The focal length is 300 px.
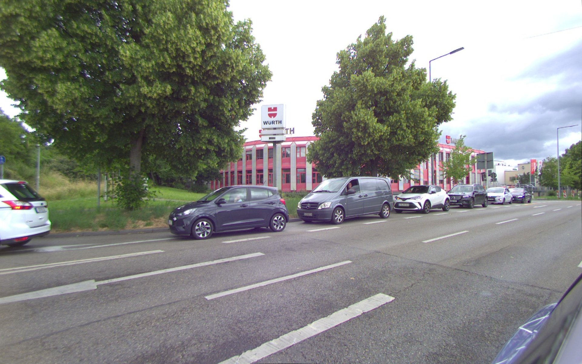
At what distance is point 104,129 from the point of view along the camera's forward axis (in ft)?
40.5

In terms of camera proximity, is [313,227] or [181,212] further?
[313,227]

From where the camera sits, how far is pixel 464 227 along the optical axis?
10049 millimetres

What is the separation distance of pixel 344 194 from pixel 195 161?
7223mm

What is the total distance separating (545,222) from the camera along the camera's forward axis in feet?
38.3

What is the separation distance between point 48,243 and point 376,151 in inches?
627

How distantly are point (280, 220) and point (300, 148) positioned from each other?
31.1 m

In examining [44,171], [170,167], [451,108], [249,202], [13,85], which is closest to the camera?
[249,202]

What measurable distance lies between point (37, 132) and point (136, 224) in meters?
4.91

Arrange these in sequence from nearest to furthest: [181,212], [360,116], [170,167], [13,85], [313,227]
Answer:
[181,212], [313,227], [13,85], [170,167], [360,116]

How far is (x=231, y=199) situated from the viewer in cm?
1031

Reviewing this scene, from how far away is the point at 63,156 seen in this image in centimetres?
1161

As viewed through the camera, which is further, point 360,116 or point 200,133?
point 360,116

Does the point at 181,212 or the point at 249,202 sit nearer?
the point at 181,212

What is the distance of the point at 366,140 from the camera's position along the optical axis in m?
16.1

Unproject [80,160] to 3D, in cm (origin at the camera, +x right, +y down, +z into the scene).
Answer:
(-814, -69, 1187)

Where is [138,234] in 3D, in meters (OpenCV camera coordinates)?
(-4.70, 1.70, 9.52)

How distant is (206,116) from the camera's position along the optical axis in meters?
12.4

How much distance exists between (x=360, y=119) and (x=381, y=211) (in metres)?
5.35

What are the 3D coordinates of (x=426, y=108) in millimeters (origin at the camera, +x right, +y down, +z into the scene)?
(7654, -3718, 16581)

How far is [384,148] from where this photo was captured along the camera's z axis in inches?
690

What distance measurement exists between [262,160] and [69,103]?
33.9 m

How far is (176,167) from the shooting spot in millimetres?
14369
